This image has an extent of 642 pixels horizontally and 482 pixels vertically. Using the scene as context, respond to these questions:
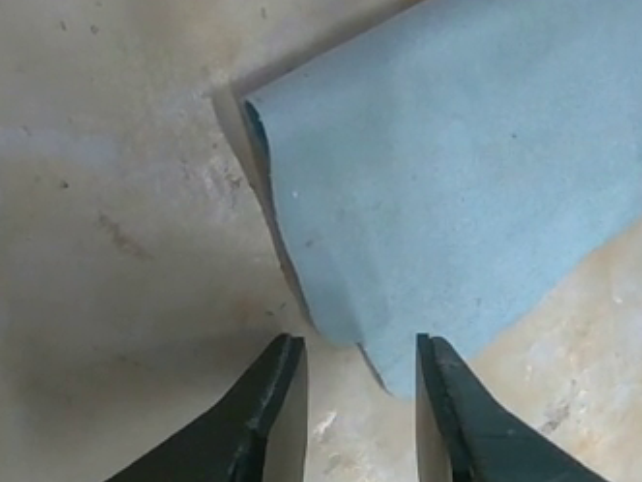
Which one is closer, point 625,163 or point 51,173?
point 51,173

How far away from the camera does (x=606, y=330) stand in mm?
200

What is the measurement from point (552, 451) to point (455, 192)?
0.260 feet

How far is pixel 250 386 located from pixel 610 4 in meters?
0.113

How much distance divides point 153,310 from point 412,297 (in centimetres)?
5.3

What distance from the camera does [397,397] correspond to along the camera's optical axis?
171 mm

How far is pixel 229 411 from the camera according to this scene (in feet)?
0.349

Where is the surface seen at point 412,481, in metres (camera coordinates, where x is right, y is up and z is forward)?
(0.020, -0.052, 0.179)

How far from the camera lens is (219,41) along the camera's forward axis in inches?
5.21

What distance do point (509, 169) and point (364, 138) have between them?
0.038 meters

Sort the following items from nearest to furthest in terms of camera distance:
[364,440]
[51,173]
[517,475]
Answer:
[517,475]
[51,173]
[364,440]

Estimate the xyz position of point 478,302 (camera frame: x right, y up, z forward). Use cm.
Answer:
(3.3, -1.3, 17.5)

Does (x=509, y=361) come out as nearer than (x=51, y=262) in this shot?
No

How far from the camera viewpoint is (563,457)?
0.090 meters

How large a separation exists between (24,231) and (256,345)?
1.79 inches

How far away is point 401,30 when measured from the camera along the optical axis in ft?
0.481

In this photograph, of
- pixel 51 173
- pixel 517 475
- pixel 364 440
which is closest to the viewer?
pixel 517 475

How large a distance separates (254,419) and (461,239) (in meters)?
0.078

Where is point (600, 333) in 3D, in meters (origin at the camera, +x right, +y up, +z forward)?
(0.068, -0.023, 0.199)

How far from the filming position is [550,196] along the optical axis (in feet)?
0.583

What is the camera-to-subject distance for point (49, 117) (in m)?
0.122

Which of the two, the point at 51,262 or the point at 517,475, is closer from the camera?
the point at 517,475

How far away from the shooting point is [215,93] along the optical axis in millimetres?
134
